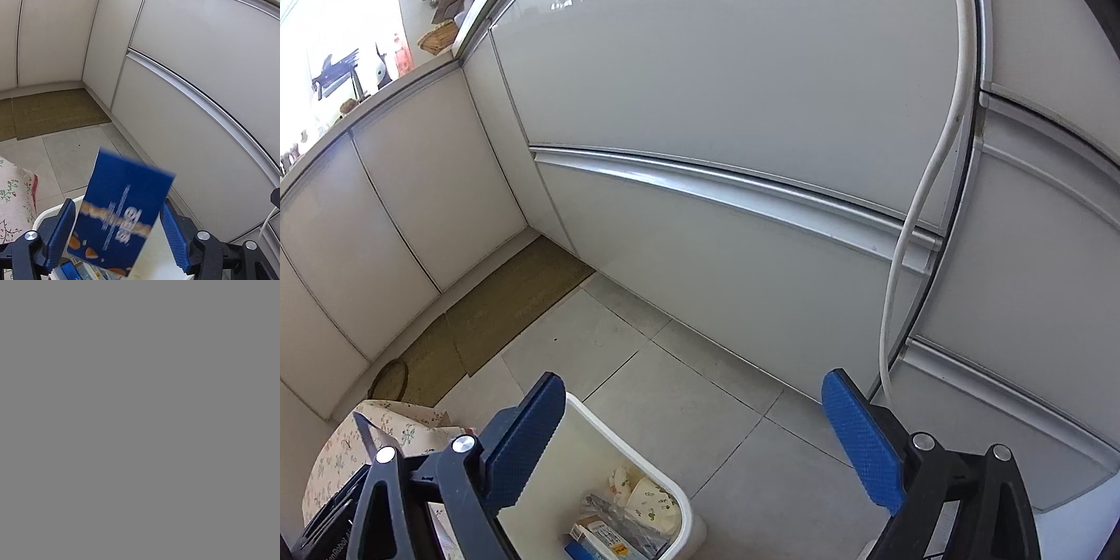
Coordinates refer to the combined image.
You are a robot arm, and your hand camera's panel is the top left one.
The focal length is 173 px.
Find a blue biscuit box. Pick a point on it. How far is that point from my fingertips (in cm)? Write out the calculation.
Where the fingertips would meet: pixel (118, 204), depth ≈ 13.1 cm
Blue biscuit box: pixel (121, 217), depth ≈ 10.6 cm
Ahead = object depth - fingertip depth = 10.6 - 13.1 = -2.5 cm
Right of the fingertips ≈ 0.2 cm
Down from the fingertips ≈ 0.2 cm
Distance = √(ahead² + right² + down²) = √((-2.5)² + 0.2² + 0.2²) = 2.5 cm
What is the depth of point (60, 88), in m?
0.970
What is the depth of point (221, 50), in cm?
30.1
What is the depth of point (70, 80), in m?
0.950
